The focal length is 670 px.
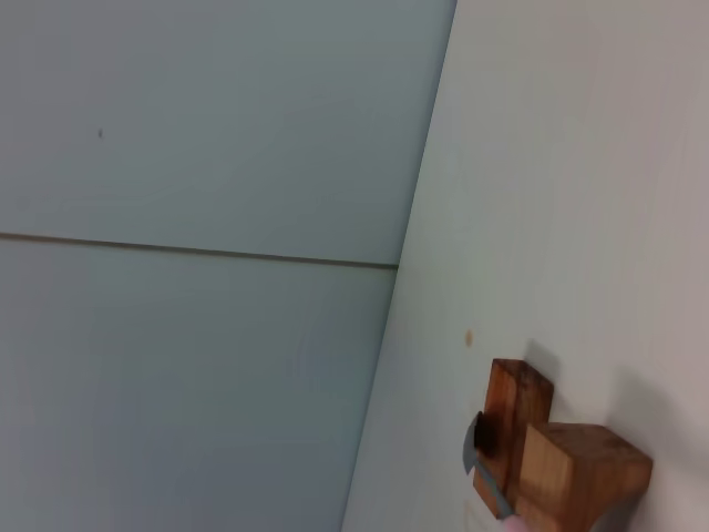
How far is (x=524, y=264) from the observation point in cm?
31.5

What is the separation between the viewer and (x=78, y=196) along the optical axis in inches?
17.45

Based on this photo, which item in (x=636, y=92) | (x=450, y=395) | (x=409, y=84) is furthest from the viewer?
(x=409, y=84)

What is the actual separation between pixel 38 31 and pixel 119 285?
169 mm

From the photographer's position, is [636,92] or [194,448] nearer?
[636,92]

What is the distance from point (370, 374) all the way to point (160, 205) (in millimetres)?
215

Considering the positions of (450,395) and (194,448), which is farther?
(194,448)

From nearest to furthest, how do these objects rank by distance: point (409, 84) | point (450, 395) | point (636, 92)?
1. point (636, 92)
2. point (450, 395)
3. point (409, 84)

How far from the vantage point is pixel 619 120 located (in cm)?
25.1

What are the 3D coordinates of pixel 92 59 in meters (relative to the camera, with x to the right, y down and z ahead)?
(-0.165, -0.127, 0.414)

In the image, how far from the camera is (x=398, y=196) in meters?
0.49

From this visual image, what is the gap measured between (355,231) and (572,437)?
29.0 cm

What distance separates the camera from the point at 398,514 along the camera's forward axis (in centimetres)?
46.8

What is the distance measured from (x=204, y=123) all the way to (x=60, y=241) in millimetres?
125

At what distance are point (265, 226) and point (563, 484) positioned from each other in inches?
12.29

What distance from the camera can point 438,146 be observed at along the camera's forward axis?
17.86 inches

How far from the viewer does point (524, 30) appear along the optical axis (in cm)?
33.8

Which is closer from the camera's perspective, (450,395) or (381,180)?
(450,395)

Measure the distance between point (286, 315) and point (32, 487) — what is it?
0.24 metres

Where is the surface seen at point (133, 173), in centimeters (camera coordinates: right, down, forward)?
(-15.1, -6.2, 44.5)

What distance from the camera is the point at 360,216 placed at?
493mm

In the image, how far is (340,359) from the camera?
53.6 cm

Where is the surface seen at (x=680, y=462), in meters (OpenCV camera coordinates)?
(0.097, 0.059, 0.205)
